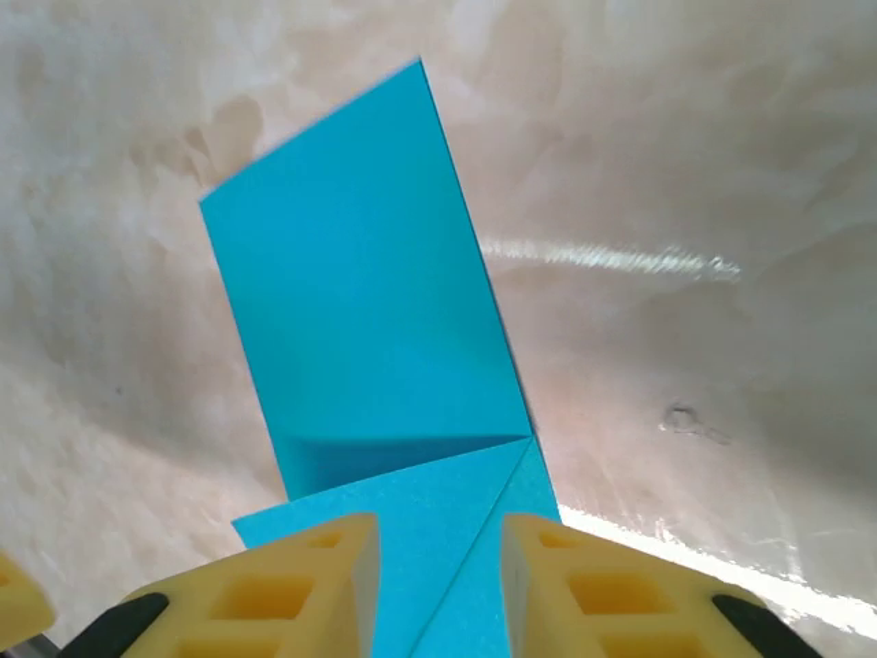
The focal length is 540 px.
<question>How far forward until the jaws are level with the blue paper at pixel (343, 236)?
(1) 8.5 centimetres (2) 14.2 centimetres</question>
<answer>1</answer>
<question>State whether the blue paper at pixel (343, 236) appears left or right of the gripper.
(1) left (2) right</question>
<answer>1</answer>
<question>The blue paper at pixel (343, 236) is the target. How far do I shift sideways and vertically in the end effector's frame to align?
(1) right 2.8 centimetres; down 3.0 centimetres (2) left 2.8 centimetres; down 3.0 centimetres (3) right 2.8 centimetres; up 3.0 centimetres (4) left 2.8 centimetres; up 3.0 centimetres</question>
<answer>4</answer>
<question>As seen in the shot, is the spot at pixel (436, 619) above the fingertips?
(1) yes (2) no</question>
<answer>2</answer>
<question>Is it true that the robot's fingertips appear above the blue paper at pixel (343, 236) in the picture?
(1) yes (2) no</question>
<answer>2</answer>
